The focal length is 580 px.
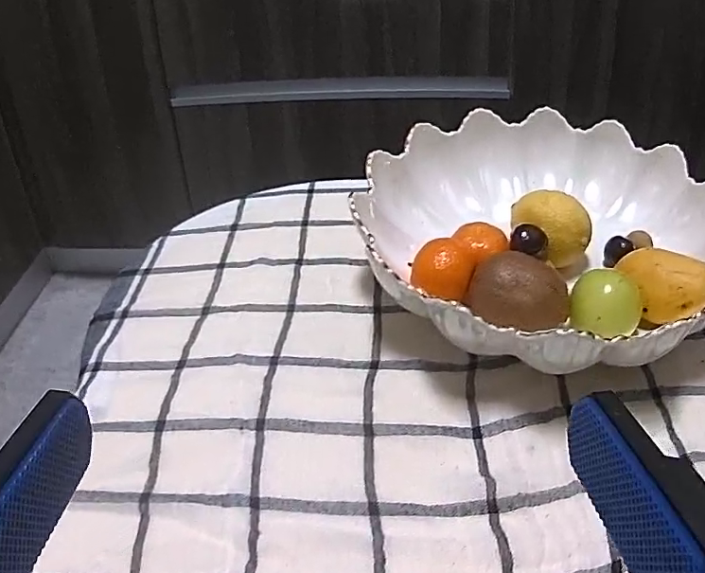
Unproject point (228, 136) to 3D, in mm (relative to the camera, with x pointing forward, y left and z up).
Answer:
(998, 221, 265)

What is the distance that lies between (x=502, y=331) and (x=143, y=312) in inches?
10.17

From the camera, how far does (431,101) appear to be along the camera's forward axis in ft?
3.048

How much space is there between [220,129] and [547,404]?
824mm

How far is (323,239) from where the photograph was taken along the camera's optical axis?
479 mm

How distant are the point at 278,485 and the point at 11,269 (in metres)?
1.037

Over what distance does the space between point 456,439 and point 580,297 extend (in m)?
0.115

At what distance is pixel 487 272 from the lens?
0.348 m

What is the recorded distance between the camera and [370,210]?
40.5cm

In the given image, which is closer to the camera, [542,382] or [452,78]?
[542,382]

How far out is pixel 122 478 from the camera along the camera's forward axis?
29.7 centimetres

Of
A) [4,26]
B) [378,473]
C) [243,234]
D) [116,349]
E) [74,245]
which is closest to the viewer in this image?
[378,473]

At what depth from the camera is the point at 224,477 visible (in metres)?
0.301

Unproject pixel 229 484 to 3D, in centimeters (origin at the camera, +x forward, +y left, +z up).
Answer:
(29.8, 6.5, -10.8)

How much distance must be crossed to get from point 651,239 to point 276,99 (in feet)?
2.328

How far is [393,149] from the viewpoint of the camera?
3.243 ft

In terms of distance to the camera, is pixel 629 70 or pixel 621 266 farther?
pixel 629 70

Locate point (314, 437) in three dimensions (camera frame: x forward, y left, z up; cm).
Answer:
(32.4, 2.1, -8.6)

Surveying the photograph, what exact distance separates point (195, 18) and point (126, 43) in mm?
138

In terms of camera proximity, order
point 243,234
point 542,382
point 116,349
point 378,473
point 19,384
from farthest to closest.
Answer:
point 19,384
point 243,234
point 116,349
point 542,382
point 378,473

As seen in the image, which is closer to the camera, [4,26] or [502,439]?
[502,439]

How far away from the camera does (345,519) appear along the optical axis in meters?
0.281

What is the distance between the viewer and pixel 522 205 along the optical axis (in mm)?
404
